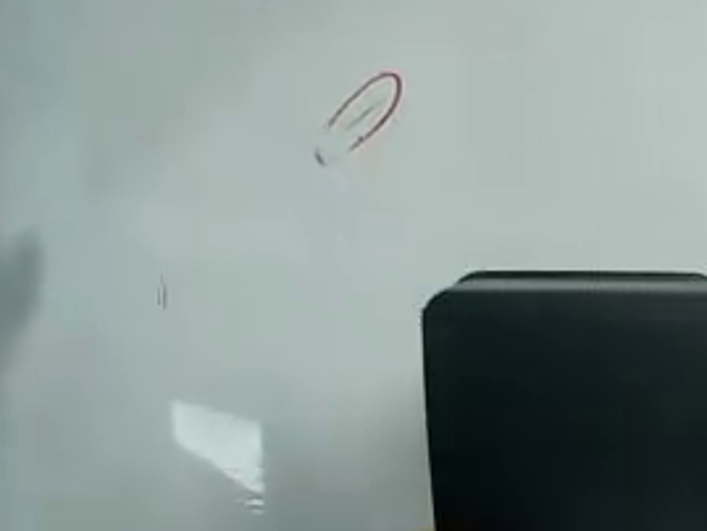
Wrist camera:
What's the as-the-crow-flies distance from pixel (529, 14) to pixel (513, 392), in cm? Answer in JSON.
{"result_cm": 18.1}

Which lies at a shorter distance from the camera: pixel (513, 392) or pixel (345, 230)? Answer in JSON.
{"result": "pixel (513, 392)"}

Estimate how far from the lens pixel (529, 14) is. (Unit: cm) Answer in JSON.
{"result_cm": 20.2}

